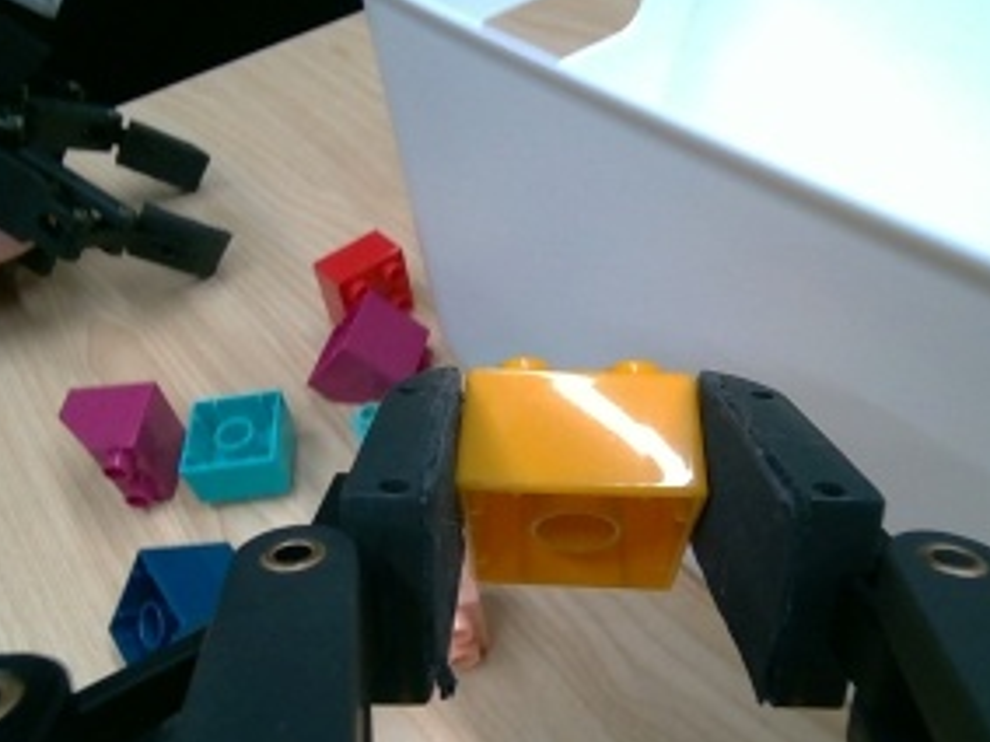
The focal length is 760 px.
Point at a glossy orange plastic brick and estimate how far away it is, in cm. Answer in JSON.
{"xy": [582, 477], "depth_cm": 9.7}
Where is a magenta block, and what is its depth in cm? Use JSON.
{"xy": [124, 421], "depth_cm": 25.3}
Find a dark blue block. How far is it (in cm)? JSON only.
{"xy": [169, 593], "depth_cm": 20.8}
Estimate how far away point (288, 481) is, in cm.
26.1
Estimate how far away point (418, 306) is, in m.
0.327
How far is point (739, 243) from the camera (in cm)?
13.0
